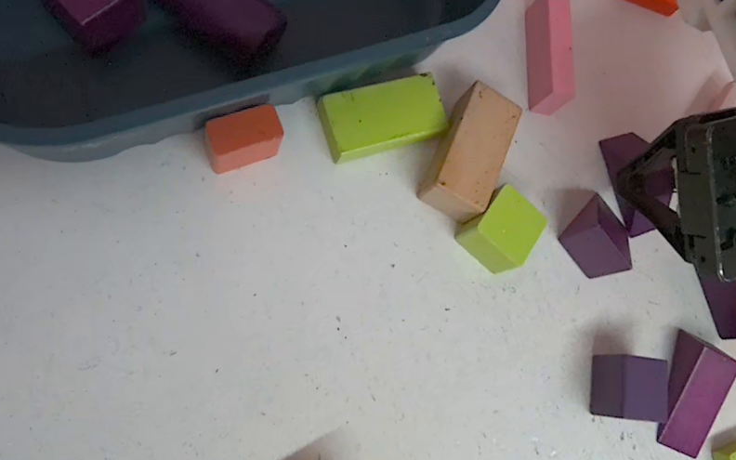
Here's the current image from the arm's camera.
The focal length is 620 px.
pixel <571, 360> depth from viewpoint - 0.324 m
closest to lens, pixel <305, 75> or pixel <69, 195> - pixel <305, 75>
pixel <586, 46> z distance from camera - 0.362 m
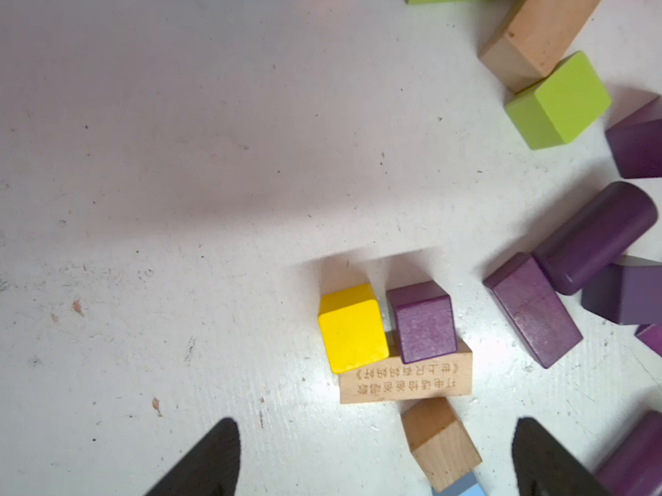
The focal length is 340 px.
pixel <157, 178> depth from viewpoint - 0.184 m
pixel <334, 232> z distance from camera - 0.187 m
